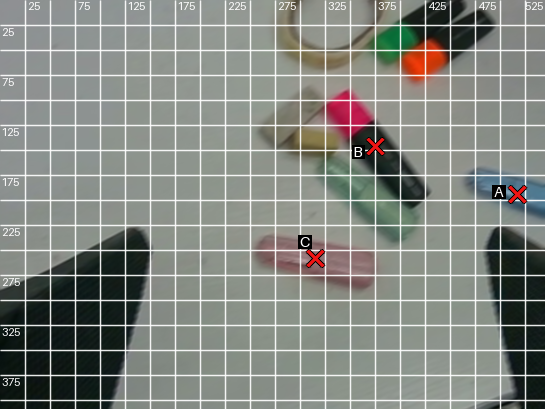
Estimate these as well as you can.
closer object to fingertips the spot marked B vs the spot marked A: the spot marked B
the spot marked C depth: 15.7 inches
